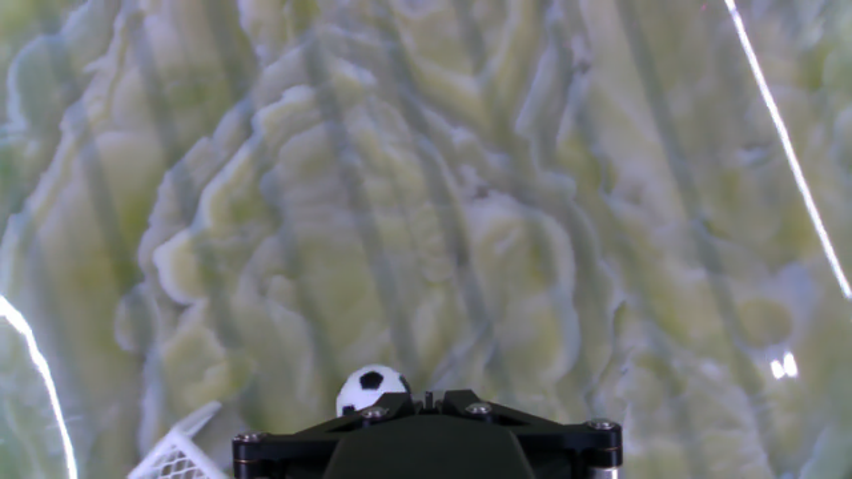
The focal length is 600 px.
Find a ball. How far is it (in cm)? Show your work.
Location: (377, 379)
Edge pixels: (337, 396), (401, 375)
Apparent size = sqrt((401 - 337)**2 + (396 - 375)**2) = 67 px
Real size ~ 3.2 cm
Distance from the camera = focal length * real size / apparent size = 600 * 3.2 / 67 = 28.7 cm
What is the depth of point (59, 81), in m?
0.30
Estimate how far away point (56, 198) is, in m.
0.29
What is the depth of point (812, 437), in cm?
29.6
